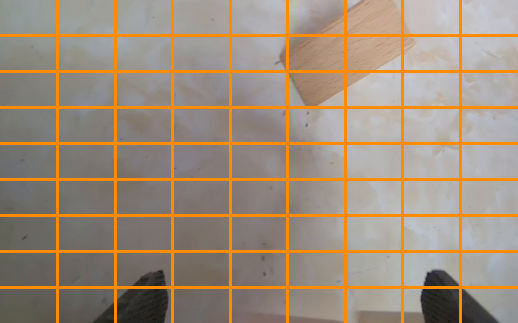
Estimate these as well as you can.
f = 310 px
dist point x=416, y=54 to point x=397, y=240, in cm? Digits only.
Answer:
11.2
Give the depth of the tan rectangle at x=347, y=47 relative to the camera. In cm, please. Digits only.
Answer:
13.4
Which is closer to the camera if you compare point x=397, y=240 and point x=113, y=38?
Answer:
point x=113, y=38
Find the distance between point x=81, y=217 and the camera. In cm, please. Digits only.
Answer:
10.8
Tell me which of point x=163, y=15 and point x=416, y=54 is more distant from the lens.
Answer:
point x=416, y=54
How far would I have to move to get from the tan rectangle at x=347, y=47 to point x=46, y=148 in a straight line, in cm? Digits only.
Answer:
12.1
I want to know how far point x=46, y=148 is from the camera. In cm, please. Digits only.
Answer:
10.5
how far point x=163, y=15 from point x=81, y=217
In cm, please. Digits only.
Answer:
7.6
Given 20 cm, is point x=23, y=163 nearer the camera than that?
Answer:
Yes.
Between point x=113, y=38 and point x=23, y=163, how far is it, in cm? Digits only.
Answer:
4.8
